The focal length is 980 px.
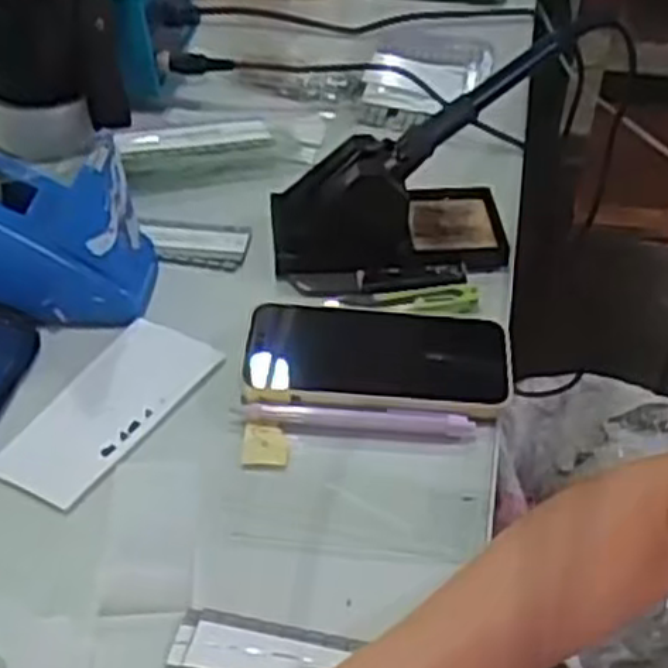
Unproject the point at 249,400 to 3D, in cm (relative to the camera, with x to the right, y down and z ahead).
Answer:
(-4.9, 4.0, 58.0)

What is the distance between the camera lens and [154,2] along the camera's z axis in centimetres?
82.6

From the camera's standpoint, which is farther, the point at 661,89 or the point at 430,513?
the point at 661,89

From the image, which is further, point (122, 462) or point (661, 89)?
point (661, 89)

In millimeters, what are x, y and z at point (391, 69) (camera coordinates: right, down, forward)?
(50, -218, 856)

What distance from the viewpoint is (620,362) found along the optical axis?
6.051 feet

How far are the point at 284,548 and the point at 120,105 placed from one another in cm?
38.8

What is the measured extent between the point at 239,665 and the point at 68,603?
9.5cm

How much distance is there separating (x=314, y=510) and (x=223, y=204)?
285 millimetres

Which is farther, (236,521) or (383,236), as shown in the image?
(383,236)

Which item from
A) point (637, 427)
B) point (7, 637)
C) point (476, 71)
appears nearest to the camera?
point (7, 637)

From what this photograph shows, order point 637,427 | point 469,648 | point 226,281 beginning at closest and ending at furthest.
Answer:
point 469,648 → point 226,281 → point 637,427

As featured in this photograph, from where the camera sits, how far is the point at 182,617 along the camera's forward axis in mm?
476

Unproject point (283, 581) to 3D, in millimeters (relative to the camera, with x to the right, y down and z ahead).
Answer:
(-26, 127, 494)

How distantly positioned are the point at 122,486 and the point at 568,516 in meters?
0.248

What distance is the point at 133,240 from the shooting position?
652 millimetres

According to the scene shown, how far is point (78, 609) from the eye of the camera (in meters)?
0.482

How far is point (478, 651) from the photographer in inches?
15.08

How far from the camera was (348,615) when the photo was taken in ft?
1.577

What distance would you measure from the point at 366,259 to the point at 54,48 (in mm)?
253

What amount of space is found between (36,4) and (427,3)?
449mm

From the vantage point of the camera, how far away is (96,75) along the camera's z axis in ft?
2.387

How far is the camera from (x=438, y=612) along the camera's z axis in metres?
0.379
